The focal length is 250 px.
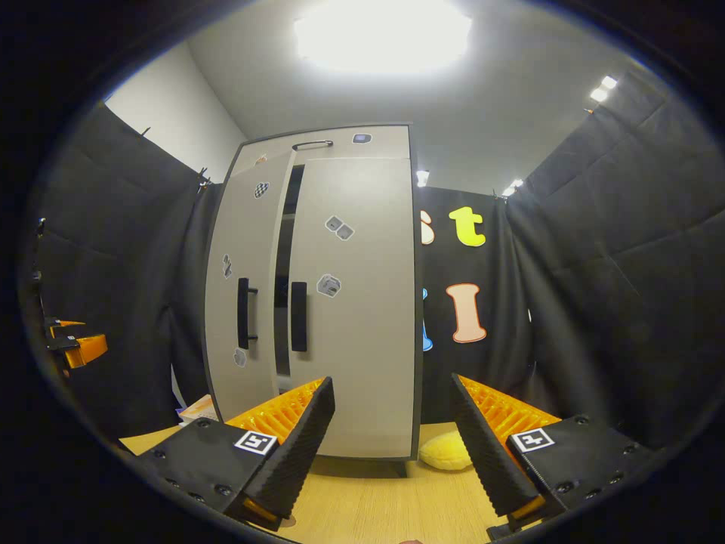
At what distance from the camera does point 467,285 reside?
1.016 m

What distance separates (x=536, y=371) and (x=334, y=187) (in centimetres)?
115.6

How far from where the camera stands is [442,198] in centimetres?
119.0

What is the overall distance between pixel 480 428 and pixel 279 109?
8.823ft

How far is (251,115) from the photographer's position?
1.786m

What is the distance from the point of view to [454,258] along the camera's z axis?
3.482ft

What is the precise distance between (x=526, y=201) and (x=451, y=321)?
794 millimetres

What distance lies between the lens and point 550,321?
763mm

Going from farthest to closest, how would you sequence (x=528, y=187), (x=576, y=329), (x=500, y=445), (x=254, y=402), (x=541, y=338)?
(x=528, y=187) → (x=541, y=338) → (x=576, y=329) → (x=254, y=402) → (x=500, y=445)

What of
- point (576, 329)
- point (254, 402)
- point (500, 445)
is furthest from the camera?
point (576, 329)

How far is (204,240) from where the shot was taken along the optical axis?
3.737ft

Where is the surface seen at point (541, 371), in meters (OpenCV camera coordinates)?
(0.778, 0.504, 0.766)

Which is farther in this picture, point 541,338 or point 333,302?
point 541,338

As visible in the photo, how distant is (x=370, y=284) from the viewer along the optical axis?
0.439 m

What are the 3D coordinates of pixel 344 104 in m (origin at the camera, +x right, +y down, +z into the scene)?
(-0.220, -1.754, 1.727)

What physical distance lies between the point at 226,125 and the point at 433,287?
2559 mm

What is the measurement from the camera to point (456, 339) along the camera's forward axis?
94.0 centimetres

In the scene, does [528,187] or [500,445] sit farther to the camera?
[528,187]

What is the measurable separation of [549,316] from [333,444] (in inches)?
37.96

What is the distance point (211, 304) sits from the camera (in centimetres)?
49.7

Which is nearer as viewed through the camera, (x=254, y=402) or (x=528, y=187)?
(x=254, y=402)

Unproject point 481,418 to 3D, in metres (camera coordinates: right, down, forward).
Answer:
(0.053, 0.078, 0.082)

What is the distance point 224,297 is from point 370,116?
7.463 feet
